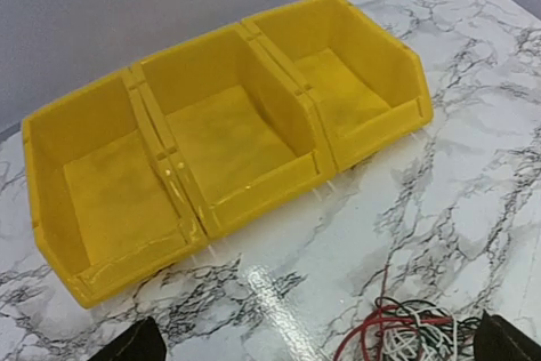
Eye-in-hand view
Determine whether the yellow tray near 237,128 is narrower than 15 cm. Yes.
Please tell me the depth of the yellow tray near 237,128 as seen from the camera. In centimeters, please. Approx. 38.8 cm.
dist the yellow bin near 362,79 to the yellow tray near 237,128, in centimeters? Approx. 15.2 cm.
